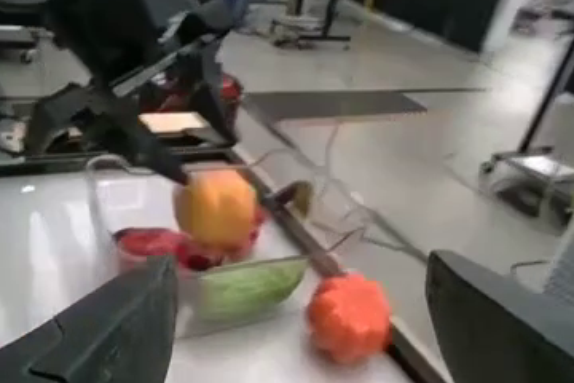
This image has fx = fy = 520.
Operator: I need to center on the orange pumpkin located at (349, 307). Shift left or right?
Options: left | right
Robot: right
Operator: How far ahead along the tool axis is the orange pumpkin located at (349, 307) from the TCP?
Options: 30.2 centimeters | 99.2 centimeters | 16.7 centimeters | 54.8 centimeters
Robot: 30.2 centimeters
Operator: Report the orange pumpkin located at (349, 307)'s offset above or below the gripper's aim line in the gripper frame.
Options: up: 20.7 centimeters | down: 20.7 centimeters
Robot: down: 20.7 centimeters
